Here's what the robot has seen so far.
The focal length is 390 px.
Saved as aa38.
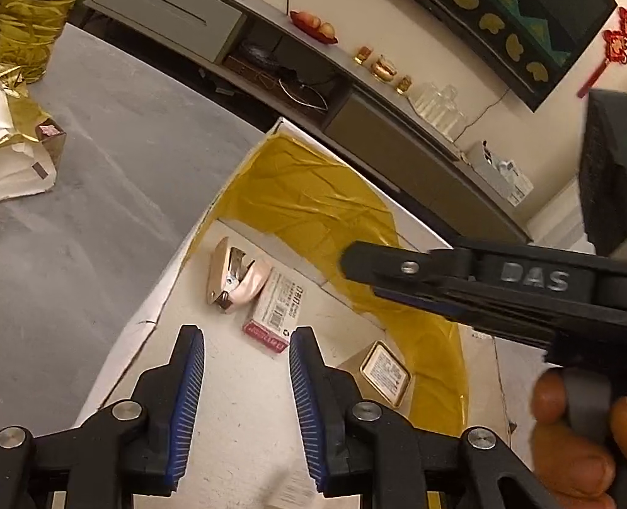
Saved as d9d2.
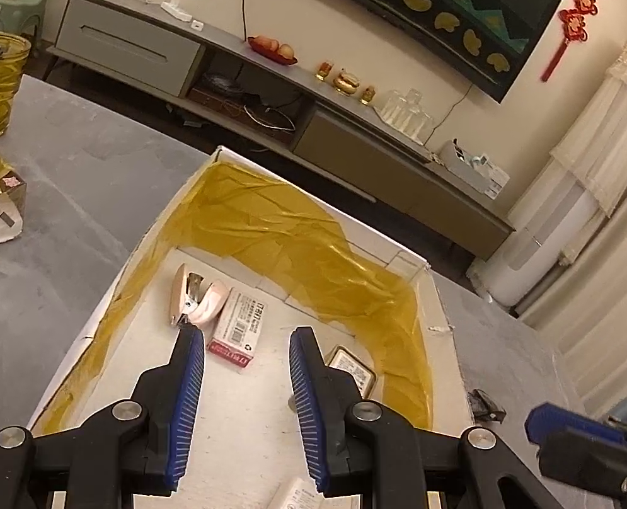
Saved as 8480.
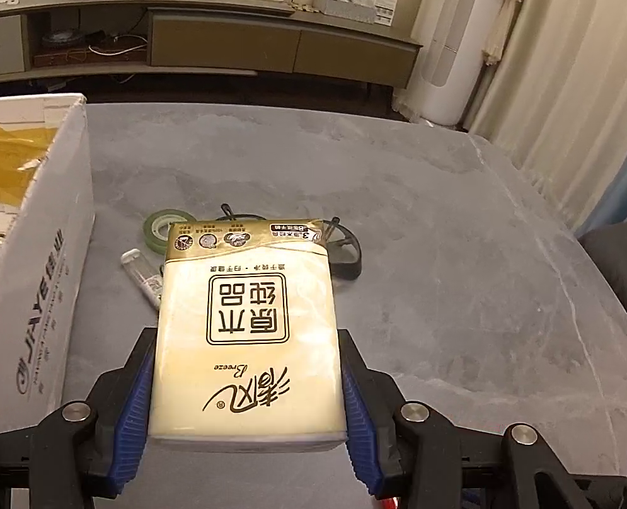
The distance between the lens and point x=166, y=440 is 9 centimetres.
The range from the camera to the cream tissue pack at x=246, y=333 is 10 centimetres.
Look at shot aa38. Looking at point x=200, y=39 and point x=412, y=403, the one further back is point x=200, y=39.
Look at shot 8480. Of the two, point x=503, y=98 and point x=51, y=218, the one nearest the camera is point x=51, y=218.
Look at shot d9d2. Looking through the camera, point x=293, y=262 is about 36 centimetres away.
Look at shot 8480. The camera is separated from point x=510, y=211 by 53 centimetres.
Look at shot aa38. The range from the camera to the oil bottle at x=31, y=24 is 25 centimetres.
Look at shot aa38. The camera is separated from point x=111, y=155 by 32 centimetres.
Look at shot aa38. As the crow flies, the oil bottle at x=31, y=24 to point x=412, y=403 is 50 centimetres.
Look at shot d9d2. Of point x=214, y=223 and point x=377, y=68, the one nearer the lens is point x=214, y=223.
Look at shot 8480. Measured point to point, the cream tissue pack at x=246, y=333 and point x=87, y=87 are 166 centimetres apart.
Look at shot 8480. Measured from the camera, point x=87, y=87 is 130 centimetres away.
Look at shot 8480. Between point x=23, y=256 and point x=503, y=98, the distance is 206 centimetres.
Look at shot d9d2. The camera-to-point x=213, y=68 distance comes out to 159 centimetres.
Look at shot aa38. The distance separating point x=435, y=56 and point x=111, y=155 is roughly 166 centimetres.
